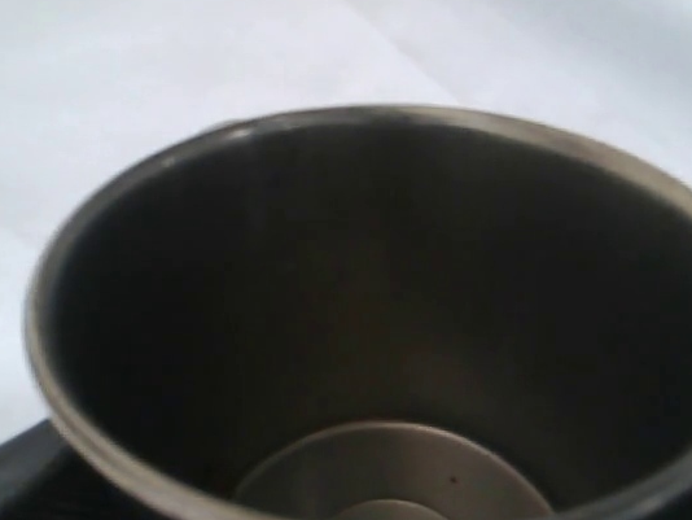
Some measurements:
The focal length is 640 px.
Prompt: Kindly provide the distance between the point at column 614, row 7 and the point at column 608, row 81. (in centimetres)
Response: Roughly 4.4 cm.

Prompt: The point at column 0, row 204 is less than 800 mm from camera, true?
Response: Yes.

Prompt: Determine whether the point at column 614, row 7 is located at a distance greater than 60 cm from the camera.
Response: No.

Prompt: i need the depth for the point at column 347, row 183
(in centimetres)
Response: Roughly 11.8 cm.

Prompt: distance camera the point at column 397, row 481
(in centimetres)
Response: Roughly 13.2 cm.

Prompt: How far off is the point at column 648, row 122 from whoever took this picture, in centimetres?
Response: Roughly 39.3 cm.

